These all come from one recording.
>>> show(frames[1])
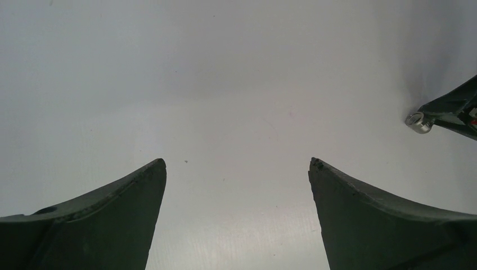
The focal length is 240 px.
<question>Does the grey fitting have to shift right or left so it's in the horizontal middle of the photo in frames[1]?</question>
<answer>left</answer>
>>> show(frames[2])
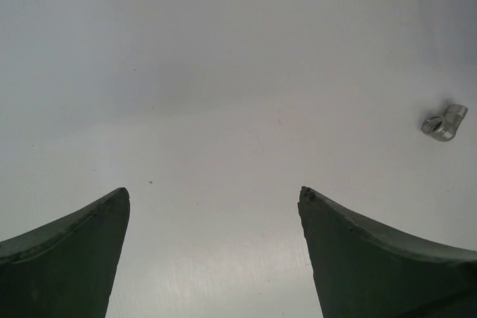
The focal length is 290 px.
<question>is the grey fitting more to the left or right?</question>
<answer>right</answer>
